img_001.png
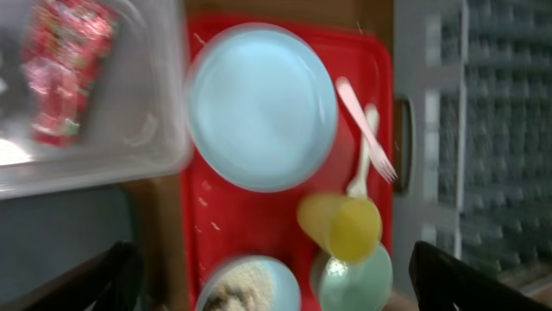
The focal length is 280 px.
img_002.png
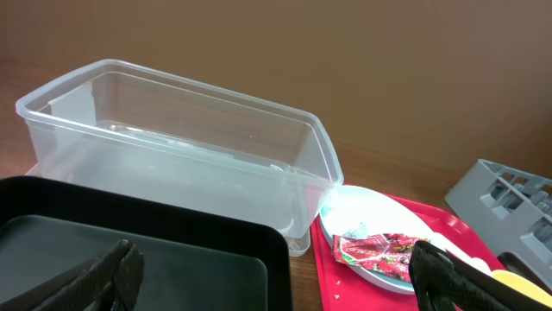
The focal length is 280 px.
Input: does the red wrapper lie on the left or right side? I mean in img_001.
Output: left
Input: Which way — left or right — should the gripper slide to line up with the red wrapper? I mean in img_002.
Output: right
